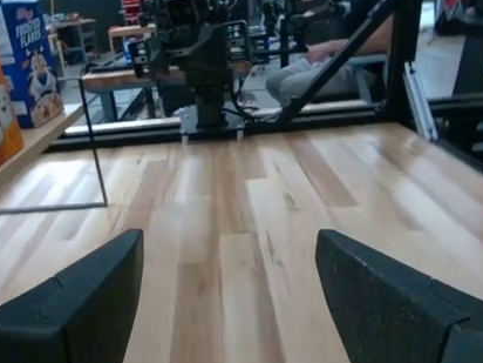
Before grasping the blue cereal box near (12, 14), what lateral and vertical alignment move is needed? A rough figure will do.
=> It needs 7 inches left and 3 inches up.
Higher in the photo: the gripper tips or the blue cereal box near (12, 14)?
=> The blue cereal box near (12, 14) is higher in the photo.
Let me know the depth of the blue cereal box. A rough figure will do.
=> Its depth is about 14 inches.
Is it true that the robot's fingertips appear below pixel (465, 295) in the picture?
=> No.
